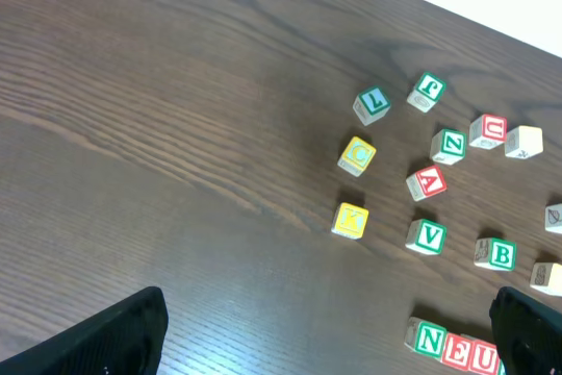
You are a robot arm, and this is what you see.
- the red-lettered cube @ (426, 183) lateral side vs the fingertips: right
- the yellow cube @ (350, 220) sideways distance from gripper (centimetres; use signs: + is right): 2.5
- tool tip to the yellow cube @ (350, 220) along axis (centimetres): 23.1
- sensor-to-red-lettered cube @ (426, 183) distance (centimetres): 37.2
- fingertip-to-small wooden cube @ (554, 277) lateral offset (centimetres; use signs: + is right): 25.1
- estimated depth of the small wooden cube @ (554, 277) (centimetres): 36.8
